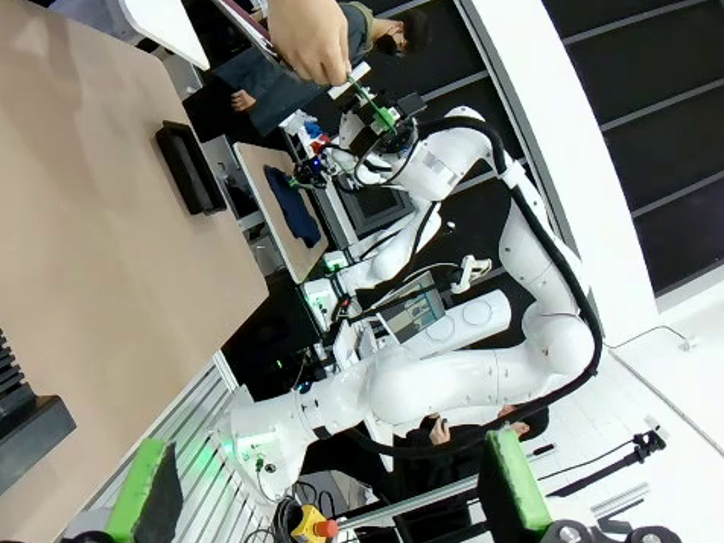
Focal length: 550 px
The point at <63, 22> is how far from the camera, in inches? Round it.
28 in
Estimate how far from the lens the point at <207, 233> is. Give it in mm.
975 mm
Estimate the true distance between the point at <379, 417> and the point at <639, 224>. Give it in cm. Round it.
471 cm
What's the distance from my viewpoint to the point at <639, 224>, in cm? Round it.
484 cm
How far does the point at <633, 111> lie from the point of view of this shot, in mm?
4603 mm
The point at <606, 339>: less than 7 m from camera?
yes
